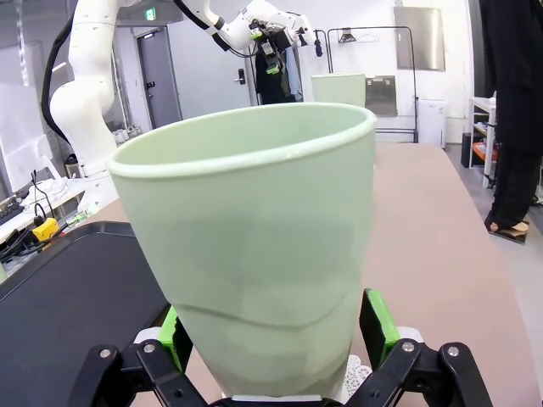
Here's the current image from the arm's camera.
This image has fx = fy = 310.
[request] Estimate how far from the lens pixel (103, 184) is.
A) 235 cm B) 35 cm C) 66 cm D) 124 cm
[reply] C
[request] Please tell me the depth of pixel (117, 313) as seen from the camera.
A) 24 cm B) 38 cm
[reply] A
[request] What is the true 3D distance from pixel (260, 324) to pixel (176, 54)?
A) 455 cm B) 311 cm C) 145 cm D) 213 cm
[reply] A
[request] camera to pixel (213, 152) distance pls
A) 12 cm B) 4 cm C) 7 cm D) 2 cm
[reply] A
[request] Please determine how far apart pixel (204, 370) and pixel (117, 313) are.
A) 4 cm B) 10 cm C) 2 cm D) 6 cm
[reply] B
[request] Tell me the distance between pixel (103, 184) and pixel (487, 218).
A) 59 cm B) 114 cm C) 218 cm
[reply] C
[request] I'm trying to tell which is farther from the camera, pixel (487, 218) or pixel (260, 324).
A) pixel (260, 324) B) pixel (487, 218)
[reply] B
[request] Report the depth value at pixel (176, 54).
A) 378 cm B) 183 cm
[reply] A
